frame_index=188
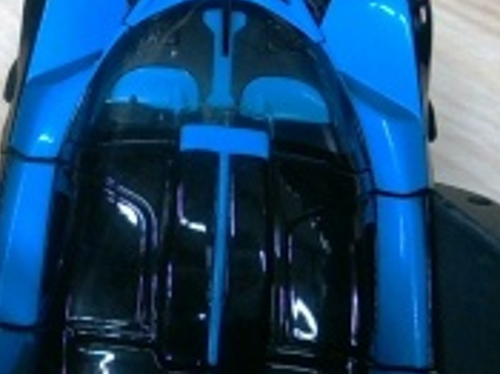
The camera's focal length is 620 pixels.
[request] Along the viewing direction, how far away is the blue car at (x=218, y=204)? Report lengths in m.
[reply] 0.07
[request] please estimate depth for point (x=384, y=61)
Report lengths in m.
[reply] 0.09
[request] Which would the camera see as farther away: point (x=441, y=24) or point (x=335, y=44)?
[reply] point (x=441, y=24)
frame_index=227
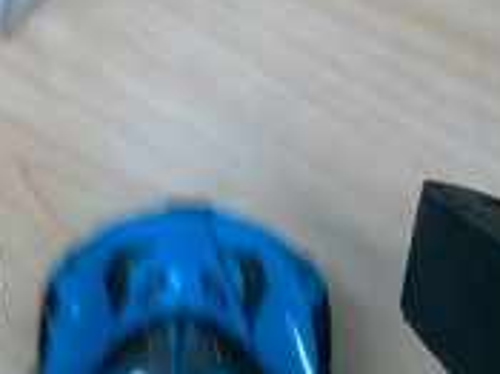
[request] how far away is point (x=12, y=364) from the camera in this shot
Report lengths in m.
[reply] 0.16
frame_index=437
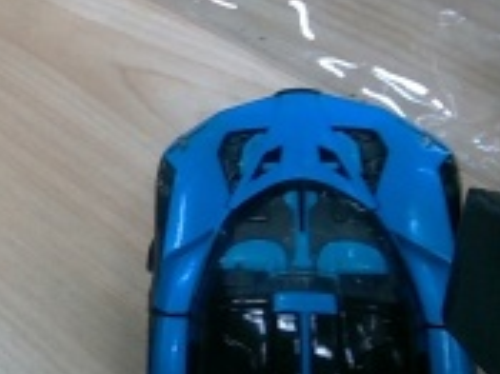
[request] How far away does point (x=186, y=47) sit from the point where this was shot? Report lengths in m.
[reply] 0.19
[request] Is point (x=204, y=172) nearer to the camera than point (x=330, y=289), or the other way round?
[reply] point (x=330, y=289)
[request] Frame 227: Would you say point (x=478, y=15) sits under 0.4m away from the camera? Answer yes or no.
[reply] yes
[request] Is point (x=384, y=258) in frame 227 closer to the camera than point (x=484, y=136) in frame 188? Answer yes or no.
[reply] no
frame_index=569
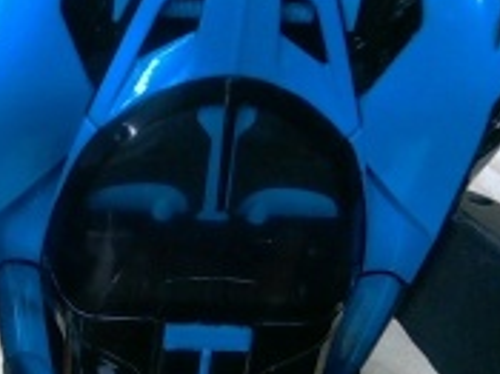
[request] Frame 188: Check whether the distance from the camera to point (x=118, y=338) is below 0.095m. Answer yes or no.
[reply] yes
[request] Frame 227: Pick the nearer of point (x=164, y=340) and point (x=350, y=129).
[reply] point (x=164, y=340)
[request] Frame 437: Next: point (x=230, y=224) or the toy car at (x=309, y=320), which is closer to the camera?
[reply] toy car at (x=309, y=320)
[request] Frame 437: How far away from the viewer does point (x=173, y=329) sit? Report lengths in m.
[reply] 0.13
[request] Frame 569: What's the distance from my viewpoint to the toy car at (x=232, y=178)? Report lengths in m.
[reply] 0.07
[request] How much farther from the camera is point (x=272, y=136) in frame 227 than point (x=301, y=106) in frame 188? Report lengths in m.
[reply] 0.11
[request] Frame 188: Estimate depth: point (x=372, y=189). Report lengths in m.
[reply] 0.08
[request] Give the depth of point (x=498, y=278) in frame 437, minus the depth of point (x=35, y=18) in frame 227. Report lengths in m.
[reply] -0.12
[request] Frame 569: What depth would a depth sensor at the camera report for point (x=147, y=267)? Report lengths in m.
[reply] 0.07
